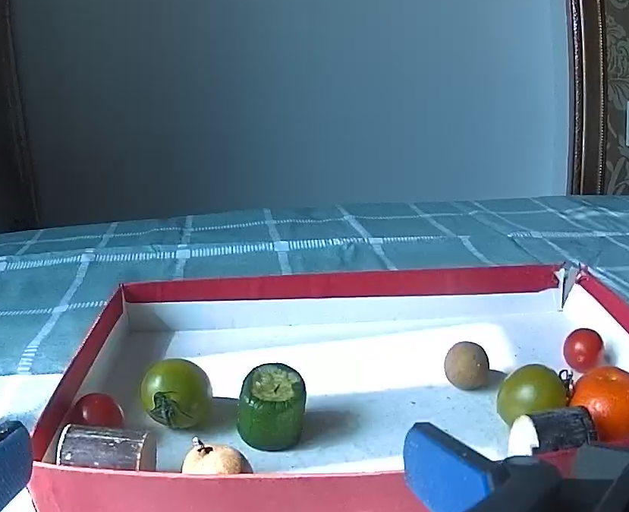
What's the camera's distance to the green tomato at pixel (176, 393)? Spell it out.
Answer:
twenty-five centimetres
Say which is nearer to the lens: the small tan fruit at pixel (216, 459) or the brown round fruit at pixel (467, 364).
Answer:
the small tan fruit
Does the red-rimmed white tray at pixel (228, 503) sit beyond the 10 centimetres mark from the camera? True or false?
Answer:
true
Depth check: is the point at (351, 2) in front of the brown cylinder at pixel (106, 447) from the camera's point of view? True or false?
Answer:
false
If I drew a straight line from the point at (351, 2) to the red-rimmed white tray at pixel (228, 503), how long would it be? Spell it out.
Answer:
one hundred nine centimetres
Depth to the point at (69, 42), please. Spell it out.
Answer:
one hundred fourteen centimetres
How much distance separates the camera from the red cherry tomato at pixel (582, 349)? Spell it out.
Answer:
thirty centimetres
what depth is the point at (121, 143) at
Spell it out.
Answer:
one hundred twenty-one centimetres
